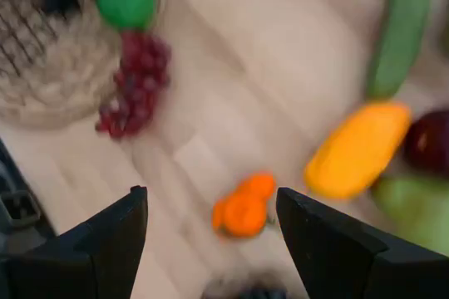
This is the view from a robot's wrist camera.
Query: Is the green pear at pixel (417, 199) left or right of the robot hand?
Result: right
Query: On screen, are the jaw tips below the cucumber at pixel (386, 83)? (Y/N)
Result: Y
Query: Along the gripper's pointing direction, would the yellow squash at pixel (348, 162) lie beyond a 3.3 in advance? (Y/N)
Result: Y
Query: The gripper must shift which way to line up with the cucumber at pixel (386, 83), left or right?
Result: right
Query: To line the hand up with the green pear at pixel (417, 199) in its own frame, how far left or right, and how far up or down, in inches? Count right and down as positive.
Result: 7.3, 2.5
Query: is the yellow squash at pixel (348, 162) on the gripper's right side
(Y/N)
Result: Y
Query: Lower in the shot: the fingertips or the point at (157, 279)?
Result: the point at (157, 279)
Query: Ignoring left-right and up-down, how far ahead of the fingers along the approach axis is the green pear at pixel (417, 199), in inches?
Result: 4.2
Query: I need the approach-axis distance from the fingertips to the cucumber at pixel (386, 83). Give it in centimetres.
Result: 17.0
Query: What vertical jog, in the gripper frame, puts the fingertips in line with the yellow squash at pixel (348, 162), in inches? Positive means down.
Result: 1.5
